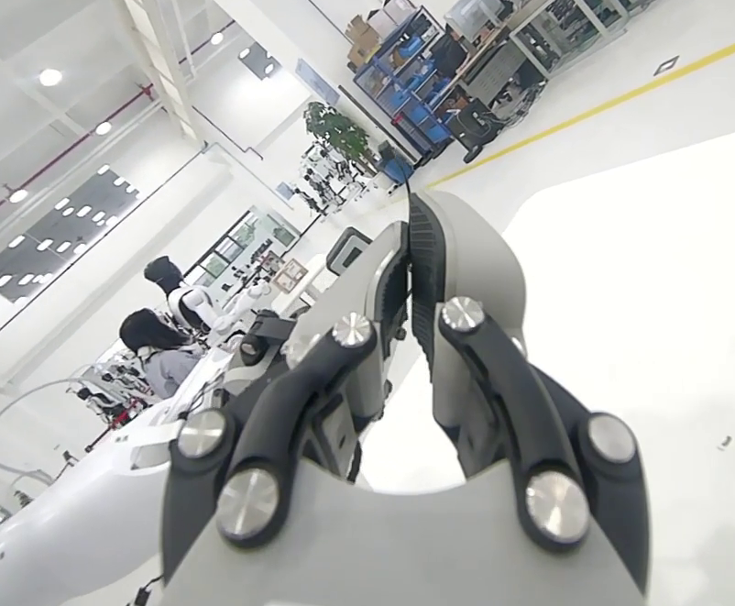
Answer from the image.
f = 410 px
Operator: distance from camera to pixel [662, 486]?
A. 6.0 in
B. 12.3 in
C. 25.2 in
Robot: B
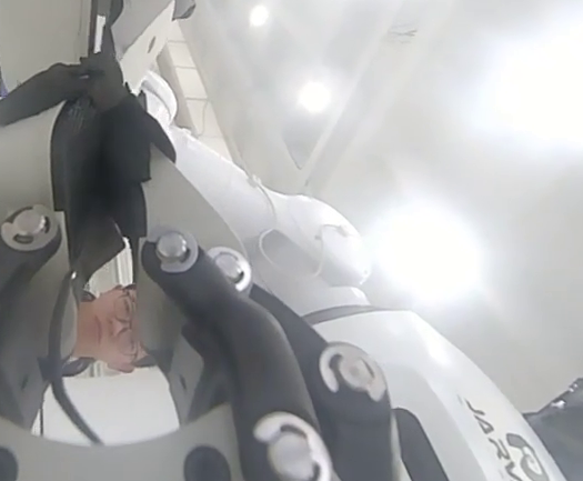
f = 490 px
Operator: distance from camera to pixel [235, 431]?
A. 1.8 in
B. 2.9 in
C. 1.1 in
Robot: B
